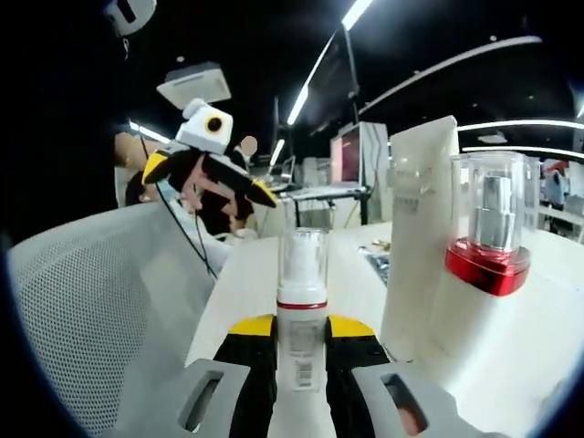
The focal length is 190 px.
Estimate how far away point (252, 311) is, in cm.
23.7
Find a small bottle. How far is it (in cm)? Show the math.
Location: (301, 312)
Endpoints: (276, 309), (327, 309)
Apparent size = 327 − 276 = 51 px
True size ≈ 2.7 cm
Depth = focal length × true size ÷ apparent size = 190 × 2.7 ÷ 51 = 10.1 cm
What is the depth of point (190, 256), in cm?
30.8
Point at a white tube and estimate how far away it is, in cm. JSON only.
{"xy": [422, 150], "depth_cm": 8.3}
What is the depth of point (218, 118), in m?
0.225
